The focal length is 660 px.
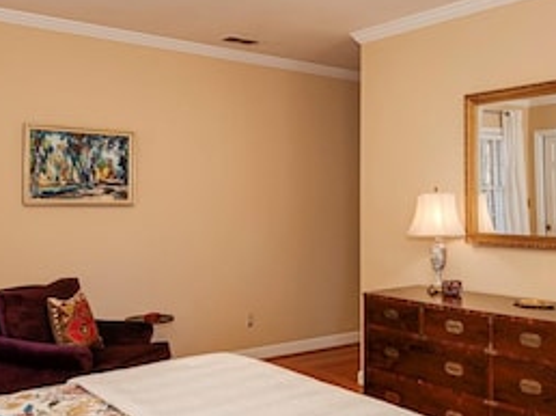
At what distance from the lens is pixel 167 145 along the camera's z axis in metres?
5.15

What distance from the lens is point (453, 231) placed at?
3897 mm

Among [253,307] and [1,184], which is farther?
[253,307]

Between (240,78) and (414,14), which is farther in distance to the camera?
(240,78)

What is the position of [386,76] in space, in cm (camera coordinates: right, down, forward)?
(79, -94, 469)

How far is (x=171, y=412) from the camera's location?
2139 mm

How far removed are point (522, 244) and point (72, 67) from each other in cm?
324

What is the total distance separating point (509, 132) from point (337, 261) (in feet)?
8.68

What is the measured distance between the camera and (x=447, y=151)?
168 inches

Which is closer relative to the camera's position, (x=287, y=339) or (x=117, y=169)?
(x=117, y=169)

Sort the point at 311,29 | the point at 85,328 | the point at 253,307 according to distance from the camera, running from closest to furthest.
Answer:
the point at 85,328
the point at 311,29
the point at 253,307

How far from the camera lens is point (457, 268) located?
419 centimetres

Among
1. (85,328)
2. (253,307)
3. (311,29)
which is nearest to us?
(85,328)

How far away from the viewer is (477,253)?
13.3 feet

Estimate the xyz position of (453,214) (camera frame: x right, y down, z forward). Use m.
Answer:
(1.07, 0.04, 3.94)

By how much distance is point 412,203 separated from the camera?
4555 mm

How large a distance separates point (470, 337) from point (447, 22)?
205 centimetres

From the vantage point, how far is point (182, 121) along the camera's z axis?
5209 millimetres

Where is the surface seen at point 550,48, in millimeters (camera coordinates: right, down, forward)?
(1534, -893, 3628)

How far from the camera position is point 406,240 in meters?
4.61

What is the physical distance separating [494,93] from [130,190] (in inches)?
105

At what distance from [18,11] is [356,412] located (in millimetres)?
3625

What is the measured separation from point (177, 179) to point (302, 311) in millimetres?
1693
